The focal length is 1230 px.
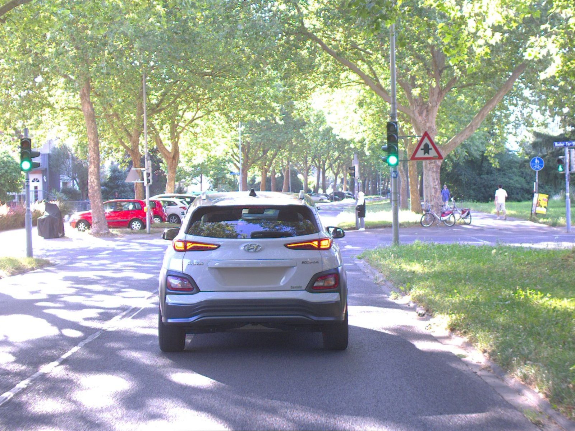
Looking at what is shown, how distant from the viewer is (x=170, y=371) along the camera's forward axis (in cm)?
1093

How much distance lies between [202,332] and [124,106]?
1905 inches

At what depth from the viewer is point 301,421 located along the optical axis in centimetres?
842

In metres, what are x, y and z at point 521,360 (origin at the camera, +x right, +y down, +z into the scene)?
(1.97, 1.21, 10.39)

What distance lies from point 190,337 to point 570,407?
4135mm

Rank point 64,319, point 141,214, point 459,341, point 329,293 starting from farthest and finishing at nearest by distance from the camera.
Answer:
point 141,214
point 64,319
point 459,341
point 329,293

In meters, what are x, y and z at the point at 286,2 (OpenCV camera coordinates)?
(-0.04, -8.32, 48.27)

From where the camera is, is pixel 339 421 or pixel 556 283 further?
pixel 556 283

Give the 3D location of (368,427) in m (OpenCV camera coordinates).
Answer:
(0.54, 1.39, 8.16)

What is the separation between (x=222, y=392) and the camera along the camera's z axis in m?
9.64

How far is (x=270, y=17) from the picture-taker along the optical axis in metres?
46.0

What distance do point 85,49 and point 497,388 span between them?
39.9 metres

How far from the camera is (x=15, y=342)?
13.3 metres

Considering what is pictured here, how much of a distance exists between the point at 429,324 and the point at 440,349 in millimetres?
2489

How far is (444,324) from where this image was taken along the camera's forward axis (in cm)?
1426

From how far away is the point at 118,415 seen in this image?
858cm

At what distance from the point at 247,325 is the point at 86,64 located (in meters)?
37.3

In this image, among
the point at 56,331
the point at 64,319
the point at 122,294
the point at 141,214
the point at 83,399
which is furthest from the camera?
the point at 141,214

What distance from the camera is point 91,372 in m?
10.8

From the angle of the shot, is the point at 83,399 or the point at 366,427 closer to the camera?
the point at 366,427

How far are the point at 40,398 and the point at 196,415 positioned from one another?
1.60 meters

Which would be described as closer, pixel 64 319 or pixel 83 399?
pixel 83 399

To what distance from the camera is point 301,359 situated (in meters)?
11.6
